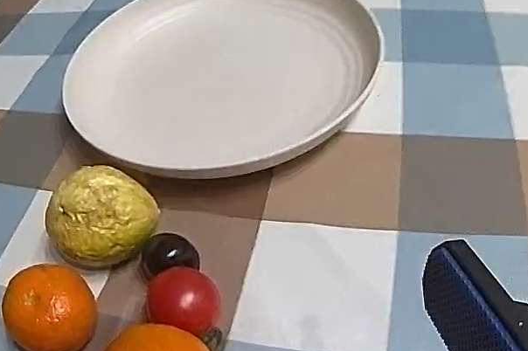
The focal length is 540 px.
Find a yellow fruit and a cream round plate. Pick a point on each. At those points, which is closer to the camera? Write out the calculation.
Yellow fruit: at (101, 213), depth ~ 24.3 cm
Cream round plate: at (232, 72), depth ~ 35.1 cm
Comparison: 24.3 < 35.1
Closer: yellow fruit
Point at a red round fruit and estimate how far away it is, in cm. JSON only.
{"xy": [184, 300], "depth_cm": 20.8}
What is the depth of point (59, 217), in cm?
24.5
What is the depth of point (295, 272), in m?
0.235
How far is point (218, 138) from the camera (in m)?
0.308
